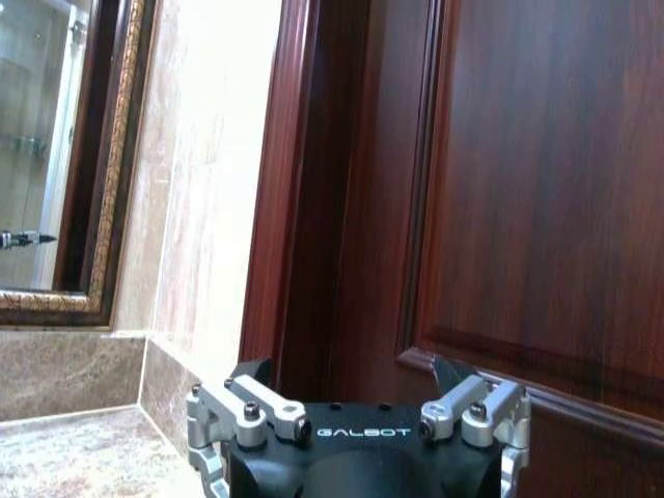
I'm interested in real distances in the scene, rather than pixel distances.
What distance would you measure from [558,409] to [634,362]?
0.072 meters

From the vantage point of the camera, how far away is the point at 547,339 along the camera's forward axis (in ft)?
1.177

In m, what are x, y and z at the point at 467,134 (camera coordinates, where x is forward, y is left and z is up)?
(0.443, -0.172, 0.116)

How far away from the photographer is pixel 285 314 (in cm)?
49.1

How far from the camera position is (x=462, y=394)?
6.32 inches

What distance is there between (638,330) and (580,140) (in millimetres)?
151

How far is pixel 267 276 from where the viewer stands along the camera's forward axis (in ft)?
1.623

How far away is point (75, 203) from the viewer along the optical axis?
4.990ft

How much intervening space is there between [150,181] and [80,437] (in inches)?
16.15

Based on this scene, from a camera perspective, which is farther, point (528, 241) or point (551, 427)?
point (528, 241)

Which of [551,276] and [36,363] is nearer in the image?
[551,276]

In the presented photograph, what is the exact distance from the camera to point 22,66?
6.622 feet

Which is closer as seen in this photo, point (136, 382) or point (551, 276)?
point (551, 276)

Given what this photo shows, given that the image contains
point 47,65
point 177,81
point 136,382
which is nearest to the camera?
point 136,382

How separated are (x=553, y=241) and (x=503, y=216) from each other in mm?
56

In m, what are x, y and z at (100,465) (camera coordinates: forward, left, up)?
(0.543, 0.377, -0.255)

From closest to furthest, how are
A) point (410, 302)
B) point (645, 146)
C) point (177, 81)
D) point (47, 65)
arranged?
point (645, 146) → point (410, 302) → point (177, 81) → point (47, 65)

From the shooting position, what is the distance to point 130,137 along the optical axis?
2.346ft

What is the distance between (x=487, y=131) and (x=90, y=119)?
174.7 cm

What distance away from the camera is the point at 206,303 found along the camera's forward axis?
2.086 feet

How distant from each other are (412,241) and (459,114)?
0.461 ft

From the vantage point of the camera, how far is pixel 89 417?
0.666 meters

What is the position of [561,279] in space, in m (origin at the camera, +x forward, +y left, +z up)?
(0.356, -0.238, -0.021)
